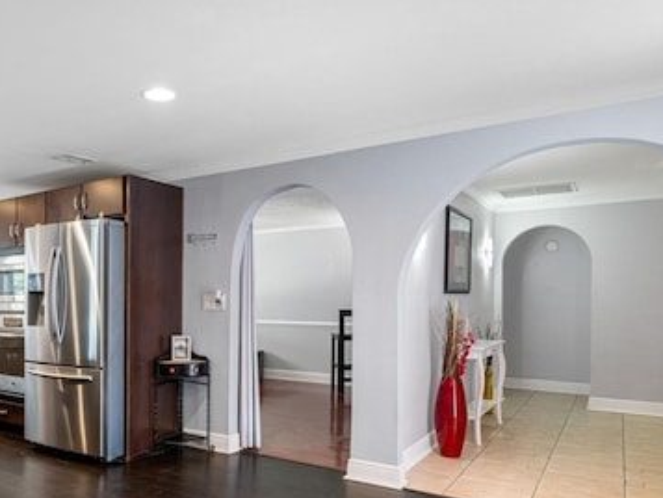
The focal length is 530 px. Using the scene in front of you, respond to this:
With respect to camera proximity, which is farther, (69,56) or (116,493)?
(116,493)

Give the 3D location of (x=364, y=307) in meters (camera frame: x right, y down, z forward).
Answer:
(0.21, 0.43, 3.91)

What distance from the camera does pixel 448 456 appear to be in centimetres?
450

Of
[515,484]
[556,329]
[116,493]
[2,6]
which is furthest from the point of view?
[556,329]

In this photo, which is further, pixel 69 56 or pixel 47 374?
pixel 47 374

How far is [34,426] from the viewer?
4.04 meters

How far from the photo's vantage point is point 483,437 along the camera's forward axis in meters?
5.21

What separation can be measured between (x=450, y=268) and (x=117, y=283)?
3.24 metres

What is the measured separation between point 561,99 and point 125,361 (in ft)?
11.3

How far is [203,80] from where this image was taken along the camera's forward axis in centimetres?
283

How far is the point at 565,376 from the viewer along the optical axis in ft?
25.9

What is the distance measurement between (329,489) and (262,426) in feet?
6.30

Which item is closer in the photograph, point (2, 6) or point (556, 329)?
point (2, 6)

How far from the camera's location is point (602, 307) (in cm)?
696

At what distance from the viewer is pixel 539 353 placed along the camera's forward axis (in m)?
8.03

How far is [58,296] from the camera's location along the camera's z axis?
400cm

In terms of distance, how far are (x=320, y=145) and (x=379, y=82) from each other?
3.67ft

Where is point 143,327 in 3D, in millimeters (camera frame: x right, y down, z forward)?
(-1564, 655, 4186)

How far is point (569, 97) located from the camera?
338 centimetres

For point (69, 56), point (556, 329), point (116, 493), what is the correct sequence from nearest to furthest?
point (69, 56)
point (116, 493)
point (556, 329)

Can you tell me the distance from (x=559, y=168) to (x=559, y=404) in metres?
3.12

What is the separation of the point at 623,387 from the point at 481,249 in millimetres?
2224

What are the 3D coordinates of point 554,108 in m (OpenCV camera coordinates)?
(1.23, -0.78, 3.46)
